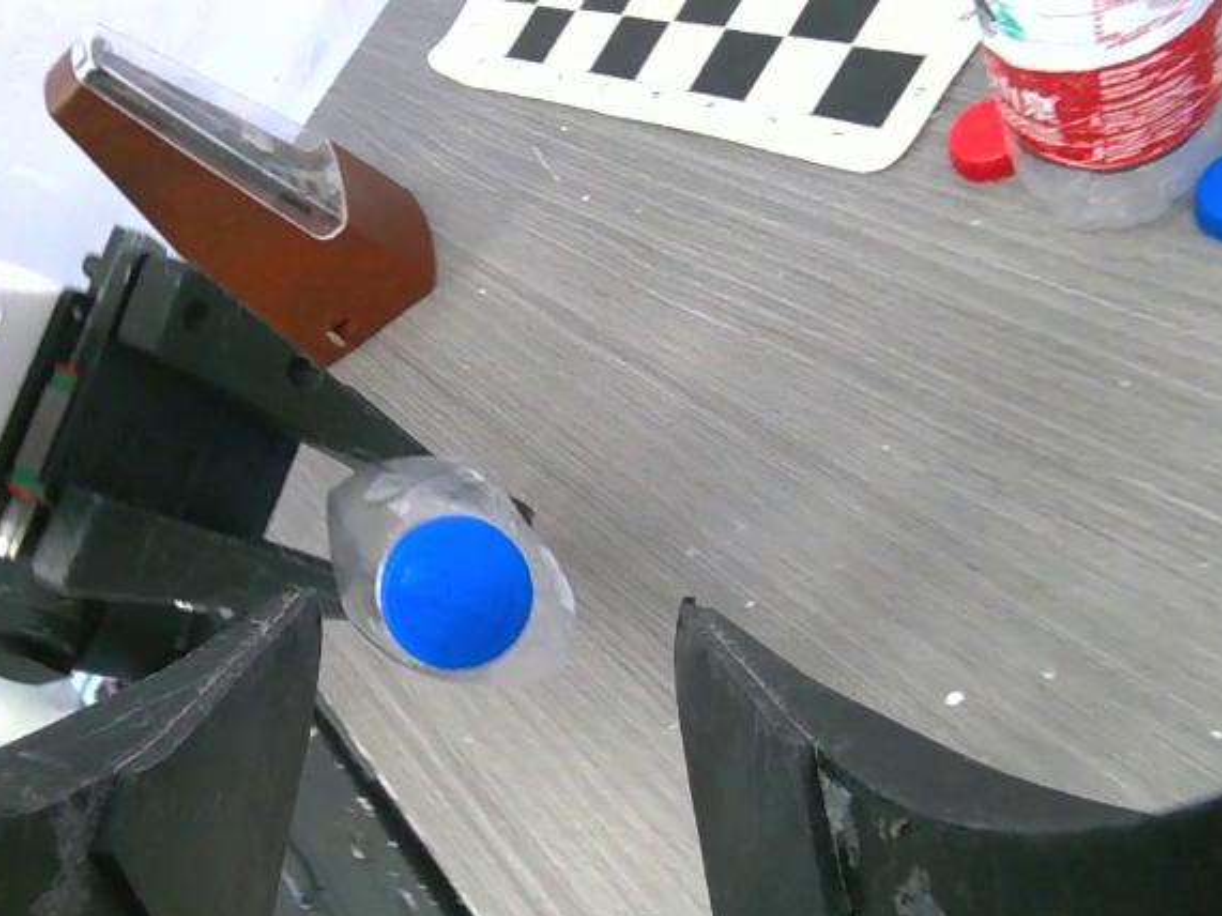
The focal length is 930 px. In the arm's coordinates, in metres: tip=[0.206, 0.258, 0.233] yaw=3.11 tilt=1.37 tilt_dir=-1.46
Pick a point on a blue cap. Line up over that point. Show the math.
Blue cap: at (456, 589)
Where the gripper would land: (864, 798)
Offset right in the image: about -0.019 m
Offset up in the image: about 0.014 m
Image right, in the arm's axes = (cos(yaw), sin(yaw)) = (cos(3.11), sin(3.11)) = (-1.000, 0.032)
Image up, in the arm's axes = (-sin(yaw), cos(yaw)) = (-0.032, -1.000)
Move = offset right * image right + offset up * image up = -0.019 * (-1.000, 0.032) + 0.014 * (-0.032, -1.000) = (0.019, -0.015) m
Target = tip + move = (0.206, 0.258) + (0.019, -0.015) = (0.225, 0.243) m
Length of the move = sqrt(0.019^2 + (-0.015)^2) = 0.024 m
Lined up to begin with (within 0.02 m)? 0.024 >= 0.02, so no
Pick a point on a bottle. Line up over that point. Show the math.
Bottle: at (1107, 65)
Where the gripper would land: (864, 798)
Offset right in the image: about 0.119 m
Offset up in the image: about 0.171 m
Image right, in the arm's axes = (cos(yaw), sin(yaw)) = (cos(3.11), sin(3.11)) = (-1.000, 0.032)
Image up, in the arm's axes = (-sin(yaw), cos(yaw)) = (-0.032, -1.000)
Move = offset right * image right + offset up * image up = 0.119 * (-1.000, 0.032) + 0.171 * (-0.032, -1.000) = (-0.124, -0.167) m
Target = tip + move = (0.206, 0.258) + (-0.124, -0.167) = (0.082, 0.091) m
Length of the move = sqrt((-0.124)^2 + (-0.167)^2) = 0.208 m
Lined up to begin with (within 0.02 m)? 0.208 >= 0.02, so no
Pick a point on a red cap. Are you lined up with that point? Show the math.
Red cap: at (981, 138)
Where the gripper would land: (864, 798)
Offset right in the image: about 0.087 m
Offset up in the image: about 0.234 m
Image right, in the arm's axes = (cos(yaw), sin(yaw)) = (cos(3.11), sin(3.11)) = (-1.000, 0.032)
Image up, in the arm's axes = (-sin(yaw), cos(yaw)) = (-0.032, -1.000)
Move = offset right * image right + offset up * image up = 0.087 * (-1.000, 0.032) + 0.234 * (-0.032, -1.000) = (-0.094, -0.231) m
Target = tip + move = (0.206, 0.258) + (-0.094, -0.231) = (0.112, 0.027) m
Length of the move = sqrt((-0.094)^2 + (-0.231)^2) = 0.249 m
Lined up (within 0.02 m)? 0.249 >= 0.02, so no
